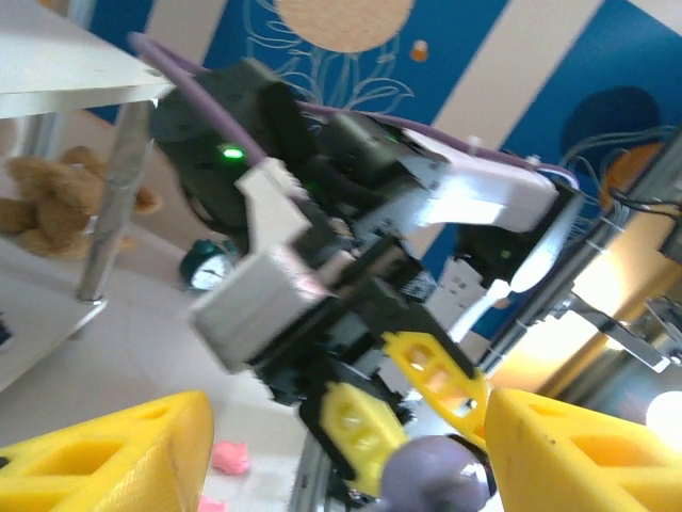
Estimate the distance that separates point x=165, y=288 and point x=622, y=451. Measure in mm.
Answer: I'd say 718mm.
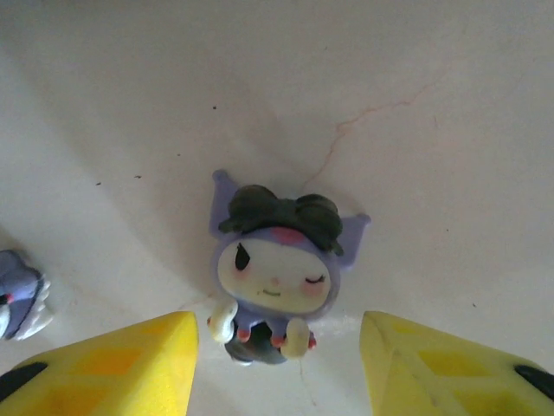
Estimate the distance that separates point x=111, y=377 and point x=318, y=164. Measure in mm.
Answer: I'd say 80mm.
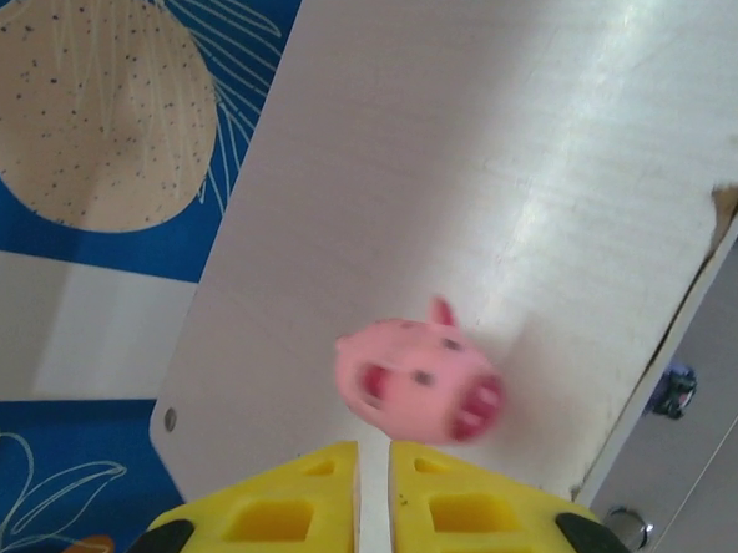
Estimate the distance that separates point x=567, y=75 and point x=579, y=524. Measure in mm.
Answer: I'd say 118mm.
